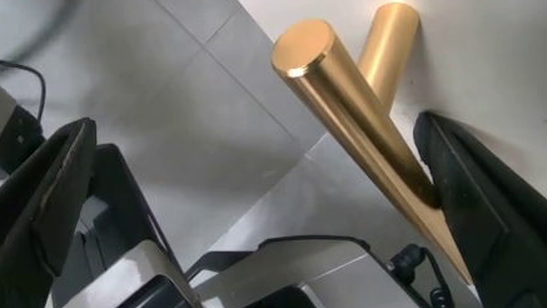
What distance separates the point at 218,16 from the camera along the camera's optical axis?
2.072ft

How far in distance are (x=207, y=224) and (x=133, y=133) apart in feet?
1.10

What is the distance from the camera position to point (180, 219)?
3.009ft

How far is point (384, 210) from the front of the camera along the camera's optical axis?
810 mm

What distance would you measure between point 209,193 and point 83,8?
1.556 ft

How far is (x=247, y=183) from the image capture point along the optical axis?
92.1 cm

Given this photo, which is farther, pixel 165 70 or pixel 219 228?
pixel 219 228

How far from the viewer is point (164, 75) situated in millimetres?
663

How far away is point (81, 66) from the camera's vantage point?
59.7 centimetres

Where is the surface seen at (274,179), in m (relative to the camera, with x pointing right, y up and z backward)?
(0.001, -0.057, -0.945)

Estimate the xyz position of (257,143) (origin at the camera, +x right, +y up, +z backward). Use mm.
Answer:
(-35, 22, -849)

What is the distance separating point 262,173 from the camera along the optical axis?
0.92 metres

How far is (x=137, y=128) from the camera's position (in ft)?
2.33

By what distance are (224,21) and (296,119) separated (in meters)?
0.28

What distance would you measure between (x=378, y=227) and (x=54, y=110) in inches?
23.84

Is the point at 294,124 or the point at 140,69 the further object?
the point at 294,124

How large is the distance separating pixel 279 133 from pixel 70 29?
1.467 feet

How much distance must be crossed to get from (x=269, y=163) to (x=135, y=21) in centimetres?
43.2

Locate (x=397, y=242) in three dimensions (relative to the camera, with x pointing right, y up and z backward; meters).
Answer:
(0.217, -0.156, -0.768)

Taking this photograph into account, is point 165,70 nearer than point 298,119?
Yes

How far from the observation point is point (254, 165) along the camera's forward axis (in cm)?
89.3
